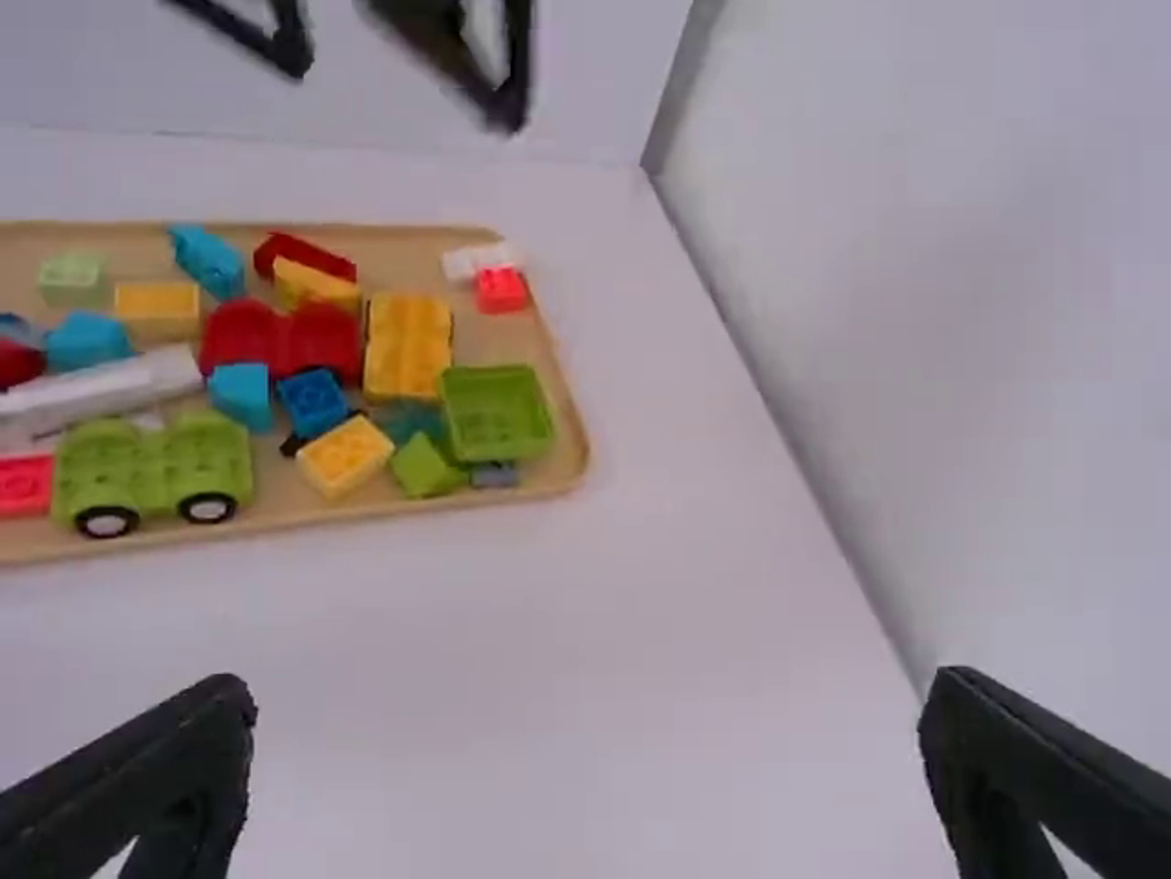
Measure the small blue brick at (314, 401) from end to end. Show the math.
Actual span: about 3.4 cm
Endpoints: (288, 413), (340, 390)
Span in the image = sqrt((340 - 288)^2 + (413 - 390)^2) = 57 px
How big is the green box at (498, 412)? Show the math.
Actual span: about 6.5 cm
Endpoints: (446, 415), (547, 410)
Span in the image = sqrt((547 - 446)^2 + (415 - 410)^2) = 101 px
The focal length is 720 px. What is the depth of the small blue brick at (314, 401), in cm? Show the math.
Distance from the camera = focal length * actual span / span in the image = 720 * 3.4 / 57 = 42.9 cm
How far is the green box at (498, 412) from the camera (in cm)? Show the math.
Distance from the camera = focal length * actual span / span in the image = 720 * 6.5 / 101 = 46.3 cm
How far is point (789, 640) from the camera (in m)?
0.46
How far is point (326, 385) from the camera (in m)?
0.45
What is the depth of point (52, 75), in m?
0.55
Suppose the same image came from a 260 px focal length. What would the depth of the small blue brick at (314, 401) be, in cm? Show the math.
Distance from the camera = focal length * actual span / span in the image = 260 * 3.4 / 57 = 15.5 cm
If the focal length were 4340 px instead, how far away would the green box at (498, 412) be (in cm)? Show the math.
Distance from the camera = focal length * actual span / span in the image = 4340 * 6.5 / 101 = 279.3 cm
